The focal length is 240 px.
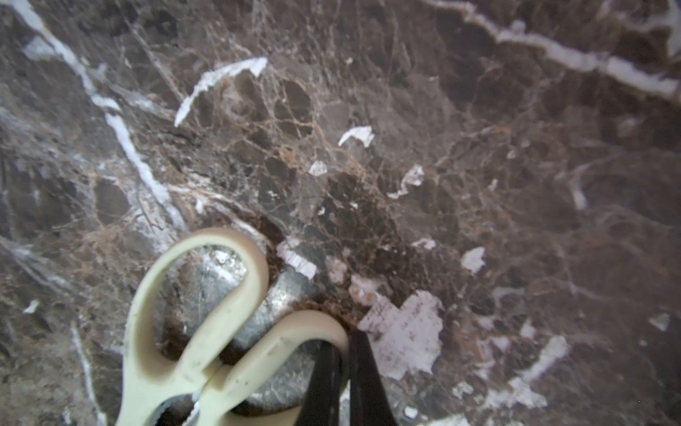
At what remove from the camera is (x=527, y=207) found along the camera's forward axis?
0.087 m

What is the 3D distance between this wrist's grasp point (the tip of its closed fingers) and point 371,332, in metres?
0.011

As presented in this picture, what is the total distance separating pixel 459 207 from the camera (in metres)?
0.089

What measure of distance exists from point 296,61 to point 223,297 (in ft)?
0.299

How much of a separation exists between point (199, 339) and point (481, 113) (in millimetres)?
128

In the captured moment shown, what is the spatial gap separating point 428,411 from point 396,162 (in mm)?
98

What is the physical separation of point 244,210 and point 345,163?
0.143 ft

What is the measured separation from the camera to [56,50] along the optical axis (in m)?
0.092

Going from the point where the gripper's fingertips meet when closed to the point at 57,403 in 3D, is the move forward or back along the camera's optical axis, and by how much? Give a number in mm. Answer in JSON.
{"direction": "forward", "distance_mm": 20}

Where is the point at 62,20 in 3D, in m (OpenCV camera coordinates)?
(-0.104, -0.068, 0.090)

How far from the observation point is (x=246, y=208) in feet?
0.311

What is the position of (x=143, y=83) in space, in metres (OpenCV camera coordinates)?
(-0.074, -0.046, 0.091)

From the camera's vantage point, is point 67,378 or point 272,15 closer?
point 272,15

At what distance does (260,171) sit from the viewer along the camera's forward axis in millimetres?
92

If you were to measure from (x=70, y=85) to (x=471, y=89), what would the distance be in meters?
0.152

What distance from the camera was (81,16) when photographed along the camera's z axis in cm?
9.0

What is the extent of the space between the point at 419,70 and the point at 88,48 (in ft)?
0.409

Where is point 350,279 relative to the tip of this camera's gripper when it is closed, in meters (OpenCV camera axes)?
(0.000, -0.026, 0.001)

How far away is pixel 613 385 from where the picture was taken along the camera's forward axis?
0.093 meters

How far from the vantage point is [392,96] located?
8.5cm

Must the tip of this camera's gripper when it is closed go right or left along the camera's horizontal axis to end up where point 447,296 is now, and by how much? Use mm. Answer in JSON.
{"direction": "right", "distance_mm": 38}

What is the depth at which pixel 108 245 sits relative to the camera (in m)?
0.101

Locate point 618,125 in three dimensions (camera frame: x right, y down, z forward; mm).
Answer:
(96, -28, 81)

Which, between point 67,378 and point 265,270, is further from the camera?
point 67,378
